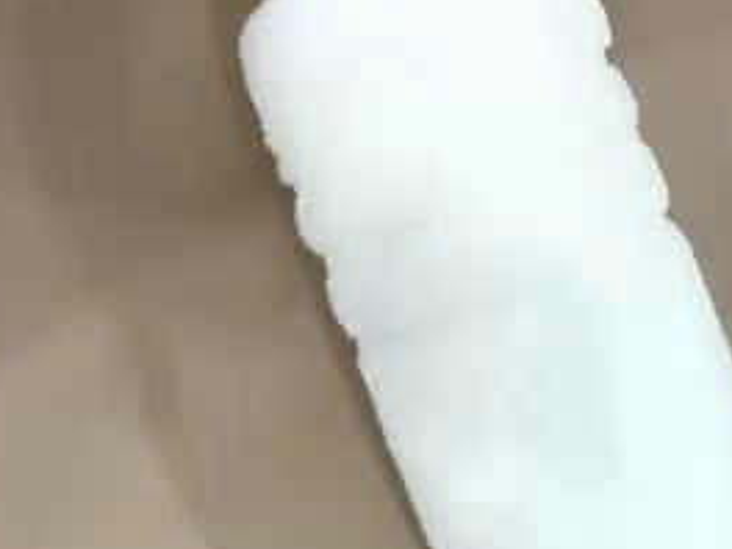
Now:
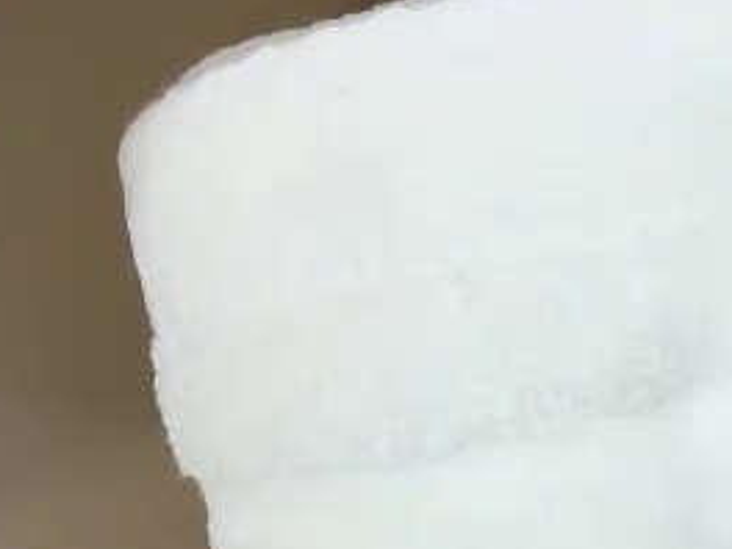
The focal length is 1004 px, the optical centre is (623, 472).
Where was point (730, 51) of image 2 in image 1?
out of view
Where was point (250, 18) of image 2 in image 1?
out of view
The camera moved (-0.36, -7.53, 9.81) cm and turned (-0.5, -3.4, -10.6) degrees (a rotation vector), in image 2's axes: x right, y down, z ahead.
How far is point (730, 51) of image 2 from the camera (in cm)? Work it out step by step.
Same point in image 1: out of view, so can't triangulate
Estimated depth ≈ 8.3 cm
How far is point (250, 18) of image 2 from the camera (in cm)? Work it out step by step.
Same point in image 1: out of view, so can't triangulate
Estimated depth ≈ 12.7 cm
